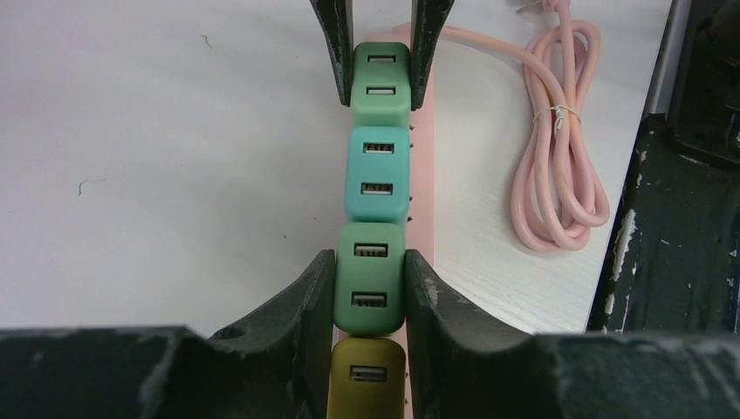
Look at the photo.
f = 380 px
Q1. When handing tools across in bottom-to-top image order, which of the olive plug at [367, 376] or the teal plug at [377, 175] passes over first?
A1. The olive plug.

Q2. If you crop this photo from the top edge downward, is the olive plug at [367, 376] the last of the two to be cut away, compared with the teal plug at [377, 175]?
A2. Yes.

